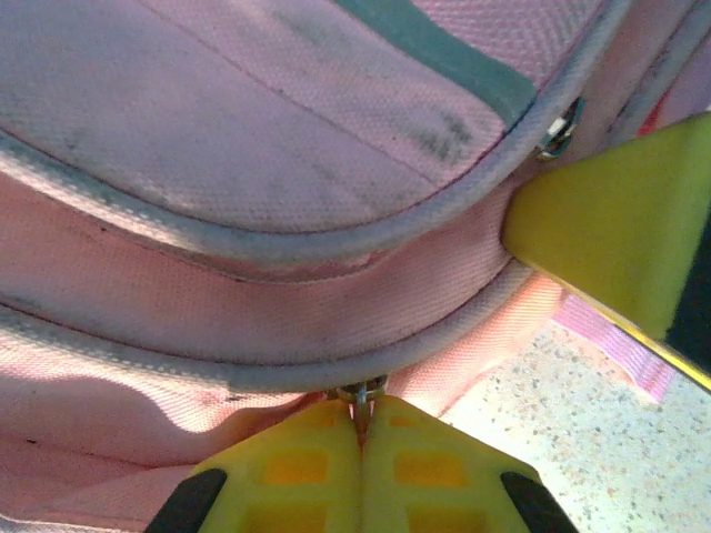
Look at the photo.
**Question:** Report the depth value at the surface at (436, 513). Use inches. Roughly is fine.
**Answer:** ~2 in

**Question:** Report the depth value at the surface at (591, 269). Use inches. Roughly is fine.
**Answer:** ~3 in

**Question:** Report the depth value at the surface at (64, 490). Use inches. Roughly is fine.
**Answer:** ~4 in

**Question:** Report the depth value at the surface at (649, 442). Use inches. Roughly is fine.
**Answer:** ~9 in

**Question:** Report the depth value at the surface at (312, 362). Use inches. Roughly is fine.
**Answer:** ~3 in

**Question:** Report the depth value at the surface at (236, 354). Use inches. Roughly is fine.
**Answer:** ~3 in

